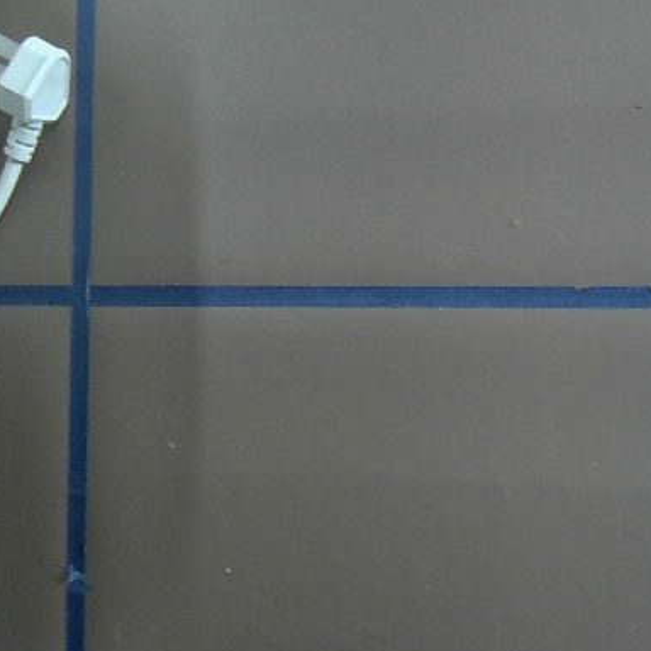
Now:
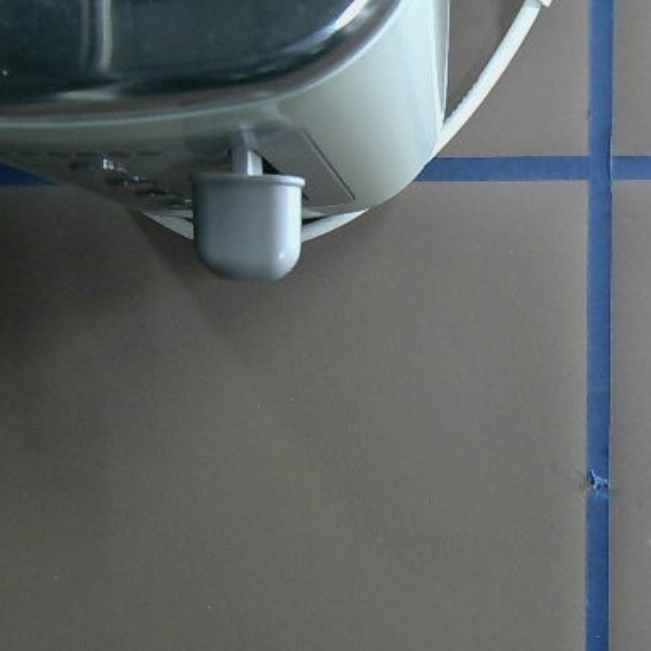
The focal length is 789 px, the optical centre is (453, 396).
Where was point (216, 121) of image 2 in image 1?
out of view
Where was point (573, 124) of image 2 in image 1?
[60, 259]
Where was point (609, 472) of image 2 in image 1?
[85, 568]
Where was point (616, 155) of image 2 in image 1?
[93, 284]
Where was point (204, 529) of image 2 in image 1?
out of view
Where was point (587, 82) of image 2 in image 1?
[71, 223]
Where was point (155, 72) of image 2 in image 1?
out of view
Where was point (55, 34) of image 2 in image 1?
out of view
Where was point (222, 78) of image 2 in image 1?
out of view
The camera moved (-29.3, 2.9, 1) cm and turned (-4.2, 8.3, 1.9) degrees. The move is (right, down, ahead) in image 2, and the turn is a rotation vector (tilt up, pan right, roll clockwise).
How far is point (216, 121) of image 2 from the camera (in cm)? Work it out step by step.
Same point in image 1: out of view, so can't triangulate
Estimated depth ≈ 17.3 cm
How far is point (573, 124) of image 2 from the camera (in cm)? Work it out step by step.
Same point in image 1: (60, 259)
Lens distortion: small
With the camera's turn undone = (60, 259) rotated by (4.2, -8.3, -1.9) degrees = (-109, 200)
Disparity in x = -109 - 573 = -682 px
Pixels from centre = -109 - 453 = -562 px
Depth = (focal length × move right - pixels from centre × move ahead) / disparity = (789 × (-29.3) - (-562) × 1) / (-682) = (-23117.7 - (-562)) / (-682) = -22555.7 / (-682) = 33.1 cm
